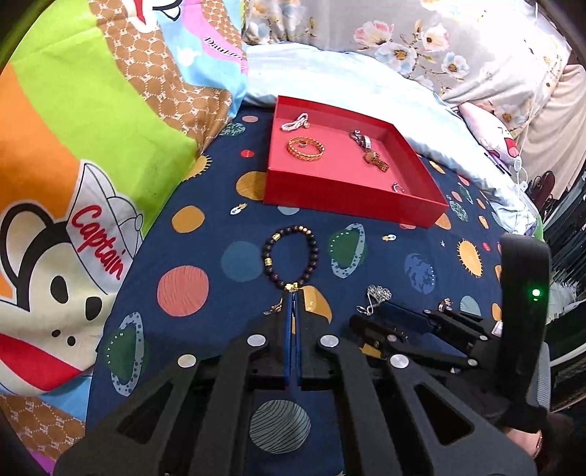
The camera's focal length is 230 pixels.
Could you tell me how far apart the spot at pixel 295,218 and the spot at pixel 440,280 really are (centimeters)? Format: JSON -> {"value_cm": 20.2}
Depth reading at the spot at pixel 385,351 (centimeters)? Format: JSON -> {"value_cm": 12.9}
The spot at pixel 348,154 or the spot at pixel 440,280, which one's closer? Format: JSON -> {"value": "spot at pixel 440,280"}
The spot at pixel 445,91: less than 37 cm from camera? Format: JSON -> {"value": false}
